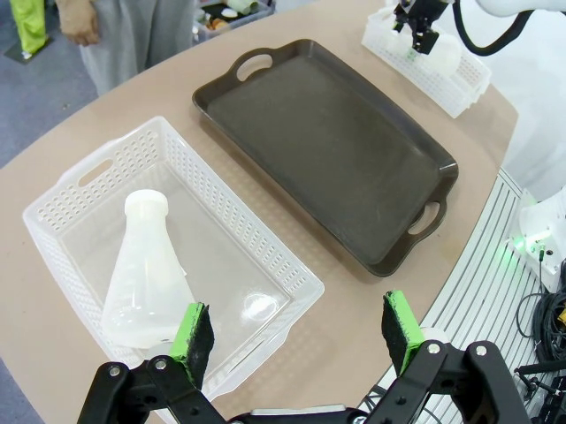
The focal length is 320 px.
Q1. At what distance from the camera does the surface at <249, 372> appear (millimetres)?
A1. Around 276 millimetres.

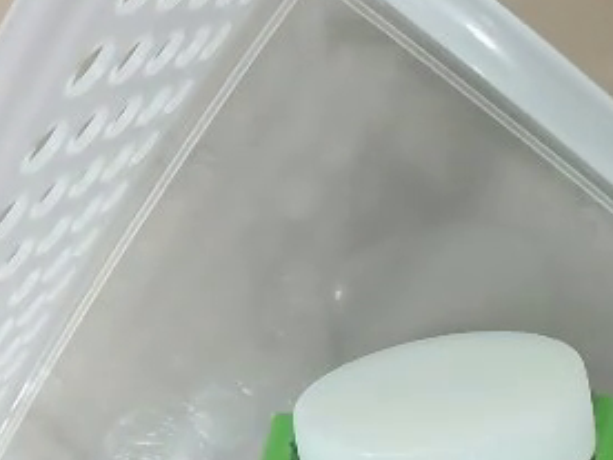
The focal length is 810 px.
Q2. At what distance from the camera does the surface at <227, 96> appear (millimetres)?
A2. Around 154 millimetres.

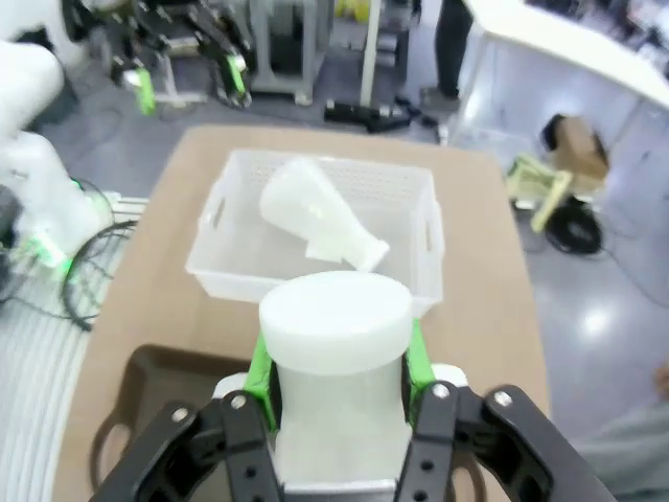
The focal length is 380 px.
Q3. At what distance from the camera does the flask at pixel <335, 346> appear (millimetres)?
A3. Around 108 millimetres.

